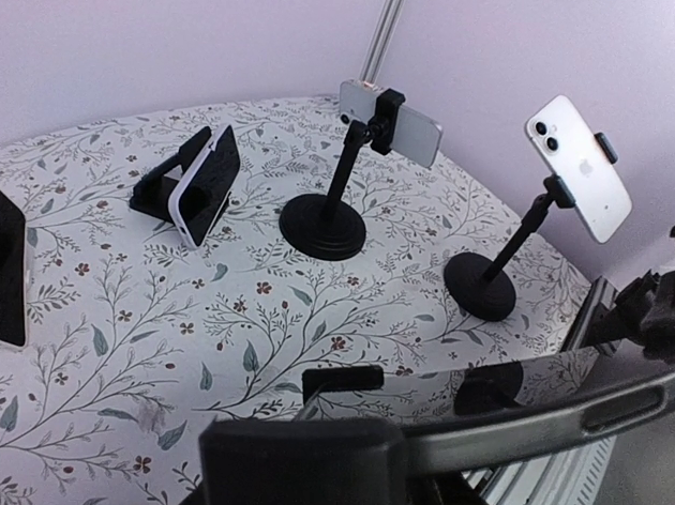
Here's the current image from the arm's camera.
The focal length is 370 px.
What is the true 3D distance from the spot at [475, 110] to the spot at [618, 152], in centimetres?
approximately 32.1 centimetres

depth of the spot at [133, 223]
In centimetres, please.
approximately 38.0 centimetres

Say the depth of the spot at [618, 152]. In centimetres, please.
approximately 52.4 centimetres

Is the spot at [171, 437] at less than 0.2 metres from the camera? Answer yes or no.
no

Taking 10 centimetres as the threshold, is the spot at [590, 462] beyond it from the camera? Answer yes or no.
yes

